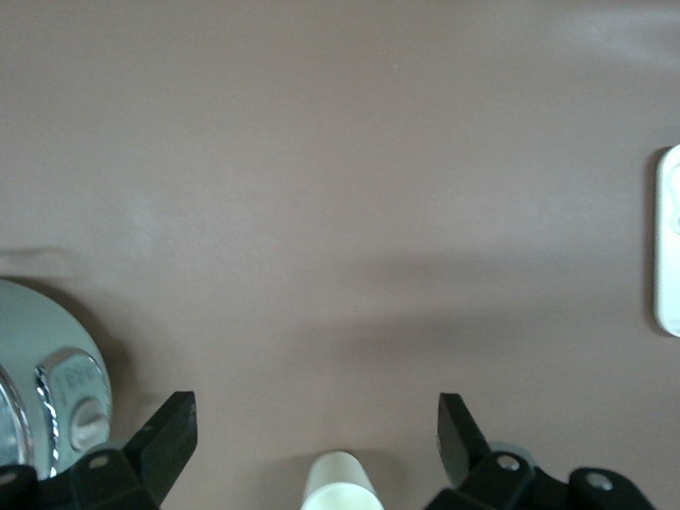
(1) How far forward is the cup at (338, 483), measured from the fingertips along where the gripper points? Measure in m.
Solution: I'd say 0.184 m.
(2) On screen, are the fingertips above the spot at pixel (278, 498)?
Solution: Yes.
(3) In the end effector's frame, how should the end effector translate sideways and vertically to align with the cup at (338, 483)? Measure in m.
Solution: It's 0.006 m right and 0.152 m down in the gripper's frame.
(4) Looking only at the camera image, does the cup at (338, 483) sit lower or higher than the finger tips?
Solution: In the camera image, the cup at (338, 483) appears lower than the finger tips.
